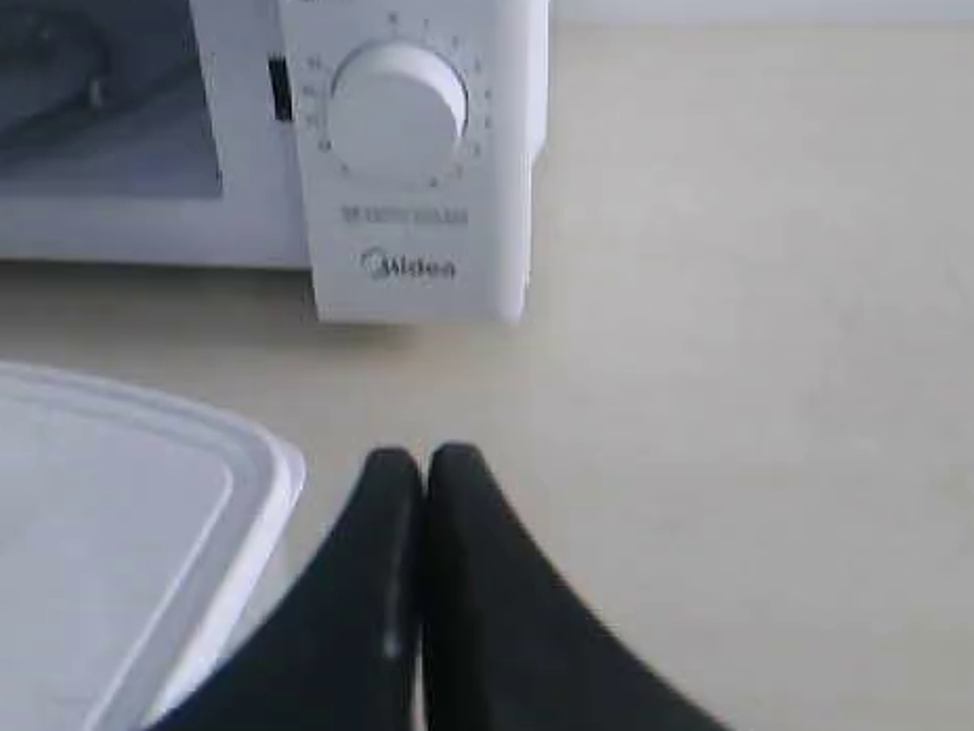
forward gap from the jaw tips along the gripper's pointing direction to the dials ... 8.8 in.
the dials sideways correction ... Left by 0.3 in.
